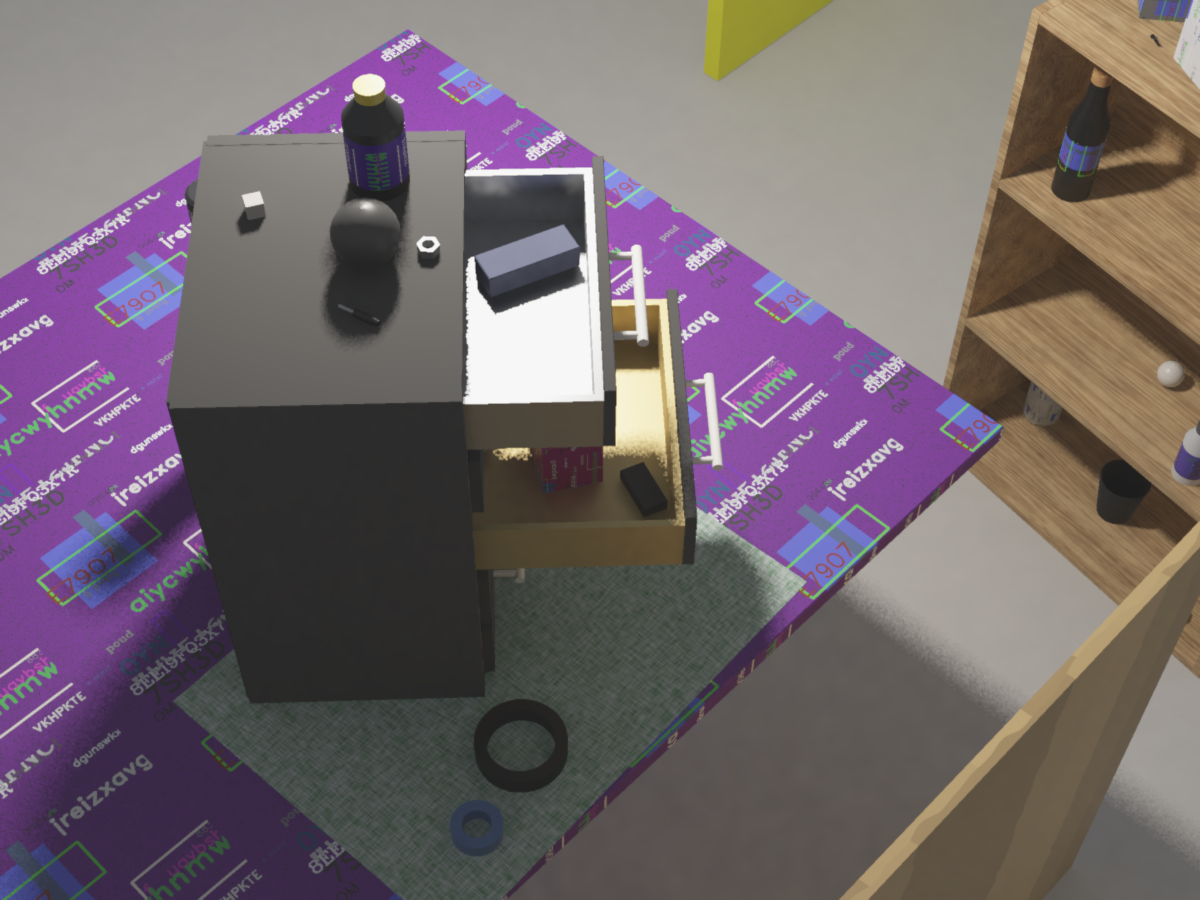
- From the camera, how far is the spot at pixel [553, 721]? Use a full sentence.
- The distance between the lens and the spot at pixel [553, 721] is 2.01 meters.
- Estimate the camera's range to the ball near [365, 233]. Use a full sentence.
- Relative to the camera, the ball near [365, 233] sits at a depth of 1.70 meters.
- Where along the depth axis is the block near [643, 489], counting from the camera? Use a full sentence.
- From the viewpoint of this photo, the block near [643, 489] is 1.94 meters away.
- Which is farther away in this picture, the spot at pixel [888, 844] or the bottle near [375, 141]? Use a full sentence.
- Given the spot at pixel [888, 844] and the bottle near [375, 141], the farther one from the lens is the spot at pixel [888, 844].
